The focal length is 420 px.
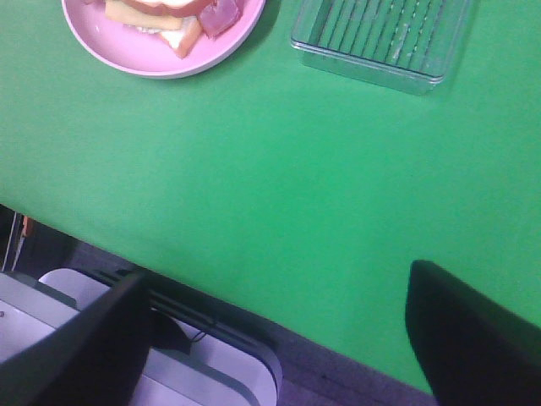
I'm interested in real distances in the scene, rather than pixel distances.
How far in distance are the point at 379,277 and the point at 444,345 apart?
277 mm

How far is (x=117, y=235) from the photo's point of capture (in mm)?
401

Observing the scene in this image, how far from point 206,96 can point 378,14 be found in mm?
181

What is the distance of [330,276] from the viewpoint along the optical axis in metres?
0.370

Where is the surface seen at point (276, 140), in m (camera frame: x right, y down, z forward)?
(0.006, -0.044, 0.397)

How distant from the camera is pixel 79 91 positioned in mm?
431

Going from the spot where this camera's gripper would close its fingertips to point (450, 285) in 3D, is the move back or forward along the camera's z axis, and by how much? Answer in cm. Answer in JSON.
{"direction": "back", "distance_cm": 1.9}

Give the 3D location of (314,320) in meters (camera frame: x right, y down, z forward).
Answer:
(0.038, 0.114, 0.366)

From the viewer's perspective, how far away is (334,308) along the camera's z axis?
0.365m

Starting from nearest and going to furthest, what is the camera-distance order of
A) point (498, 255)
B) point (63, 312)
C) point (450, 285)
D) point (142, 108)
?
1. point (450, 285)
2. point (498, 255)
3. point (142, 108)
4. point (63, 312)

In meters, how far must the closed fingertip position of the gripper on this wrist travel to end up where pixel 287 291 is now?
0.260

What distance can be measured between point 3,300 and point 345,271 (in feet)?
1.600

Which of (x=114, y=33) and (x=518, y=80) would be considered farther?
(x=114, y=33)

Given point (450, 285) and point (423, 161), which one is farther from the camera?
point (423, 161)

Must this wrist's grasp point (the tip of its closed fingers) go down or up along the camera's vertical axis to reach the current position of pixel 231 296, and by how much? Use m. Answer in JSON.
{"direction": "down", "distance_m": 0.066}

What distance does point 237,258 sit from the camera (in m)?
0.383

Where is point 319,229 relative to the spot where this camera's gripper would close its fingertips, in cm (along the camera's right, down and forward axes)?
(4.4, 0.6, 25.8)

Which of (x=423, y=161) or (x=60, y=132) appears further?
(x=60, y=132)

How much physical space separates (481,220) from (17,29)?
0.497 meters

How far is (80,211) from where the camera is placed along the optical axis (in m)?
0.410

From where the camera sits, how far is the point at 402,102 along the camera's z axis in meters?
0.388

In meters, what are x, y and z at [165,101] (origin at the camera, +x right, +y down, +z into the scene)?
(-0.104, -0.086, 0.418)

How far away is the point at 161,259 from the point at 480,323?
1.118 ft

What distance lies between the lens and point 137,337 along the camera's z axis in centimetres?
10.8

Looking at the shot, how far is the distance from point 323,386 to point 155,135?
2.415ft

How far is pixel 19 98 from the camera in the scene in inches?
17.27

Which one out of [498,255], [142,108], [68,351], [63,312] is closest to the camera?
[68,351]
